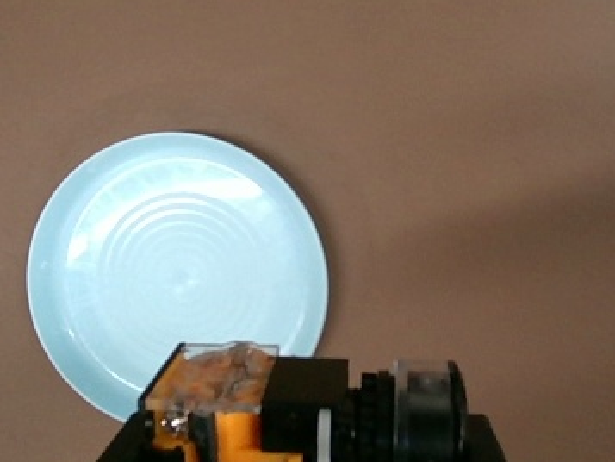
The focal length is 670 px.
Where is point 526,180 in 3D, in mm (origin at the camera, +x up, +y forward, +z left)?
(31, 401, -134)

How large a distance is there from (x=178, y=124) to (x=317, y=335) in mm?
156

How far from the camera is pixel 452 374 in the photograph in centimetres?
14.4

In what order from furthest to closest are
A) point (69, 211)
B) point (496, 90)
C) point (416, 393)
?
point (69, 211) > point (496, 90) > point (416, 393)

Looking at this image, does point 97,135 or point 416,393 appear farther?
point 97,135

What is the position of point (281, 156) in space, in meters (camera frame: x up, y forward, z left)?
(0.047, 0.415, 0.015)

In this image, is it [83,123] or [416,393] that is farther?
[83,123]

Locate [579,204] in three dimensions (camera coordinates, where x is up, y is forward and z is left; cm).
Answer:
(1.6, 39.9, -16.7)

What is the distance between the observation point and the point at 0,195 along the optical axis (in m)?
0.437

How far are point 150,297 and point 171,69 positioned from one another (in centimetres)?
14.3

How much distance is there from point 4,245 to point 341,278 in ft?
0.716

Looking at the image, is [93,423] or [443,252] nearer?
[443,252]

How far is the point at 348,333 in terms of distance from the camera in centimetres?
42.3

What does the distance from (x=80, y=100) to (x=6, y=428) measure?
0.221 m

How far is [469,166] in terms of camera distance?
1.324ft

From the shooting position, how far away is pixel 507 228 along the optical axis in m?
0.405

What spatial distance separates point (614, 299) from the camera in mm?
403

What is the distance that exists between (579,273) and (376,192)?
0.445 ft

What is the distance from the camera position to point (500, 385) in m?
0.417

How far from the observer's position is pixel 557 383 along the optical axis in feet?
1.354

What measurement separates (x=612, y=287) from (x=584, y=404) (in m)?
0.076

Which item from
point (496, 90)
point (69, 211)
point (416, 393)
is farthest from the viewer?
point (69, 211)

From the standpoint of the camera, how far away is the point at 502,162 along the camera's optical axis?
1.317 feet
